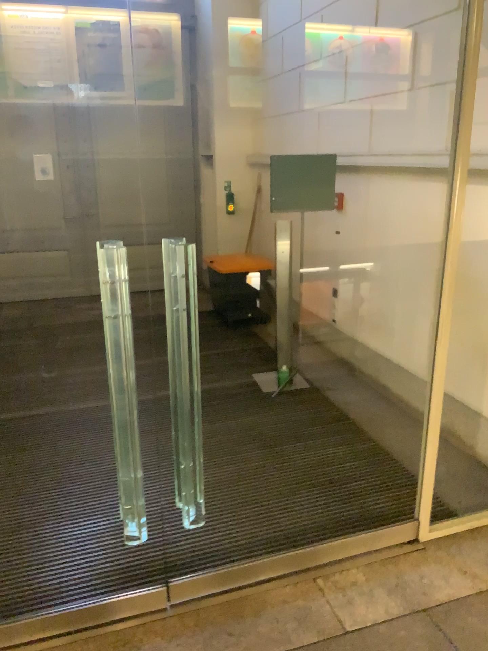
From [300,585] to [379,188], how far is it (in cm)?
290

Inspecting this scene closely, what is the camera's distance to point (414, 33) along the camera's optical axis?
355 centimetres

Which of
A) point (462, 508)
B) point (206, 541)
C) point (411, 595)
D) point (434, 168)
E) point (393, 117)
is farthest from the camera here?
point (393, 117)

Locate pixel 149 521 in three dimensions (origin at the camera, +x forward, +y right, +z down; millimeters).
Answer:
(2797, -478, 1044)

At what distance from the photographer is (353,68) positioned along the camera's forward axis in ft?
14.2

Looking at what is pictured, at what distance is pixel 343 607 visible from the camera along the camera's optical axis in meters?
2.28

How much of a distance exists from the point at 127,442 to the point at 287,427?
1.91 meters

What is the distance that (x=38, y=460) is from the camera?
11.1 feet

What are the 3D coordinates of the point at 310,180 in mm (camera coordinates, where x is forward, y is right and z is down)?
(4016, 496, -1017)

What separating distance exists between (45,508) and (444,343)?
2221 mm

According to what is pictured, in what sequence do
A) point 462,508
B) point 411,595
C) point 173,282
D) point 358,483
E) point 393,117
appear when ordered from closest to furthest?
1. point 173,282
2. point 411,595
3. point 462,508
4. point 358,483
5. point 393,117

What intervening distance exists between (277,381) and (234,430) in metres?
0.75

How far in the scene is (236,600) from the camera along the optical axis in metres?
2.31

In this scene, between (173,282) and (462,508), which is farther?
(462,508)

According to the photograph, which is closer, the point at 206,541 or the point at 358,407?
the point at 206,541

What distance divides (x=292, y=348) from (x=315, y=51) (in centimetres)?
269

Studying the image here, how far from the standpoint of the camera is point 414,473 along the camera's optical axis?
3.25m

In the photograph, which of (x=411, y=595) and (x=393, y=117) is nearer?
(x=411, y=595)

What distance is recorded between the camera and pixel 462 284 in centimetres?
303

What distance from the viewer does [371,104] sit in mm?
4133

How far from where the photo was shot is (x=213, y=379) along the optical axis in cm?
460

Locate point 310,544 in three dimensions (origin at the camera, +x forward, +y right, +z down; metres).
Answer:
(2.63, 0.32, 1.09)

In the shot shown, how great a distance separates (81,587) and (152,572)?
1.01 feet
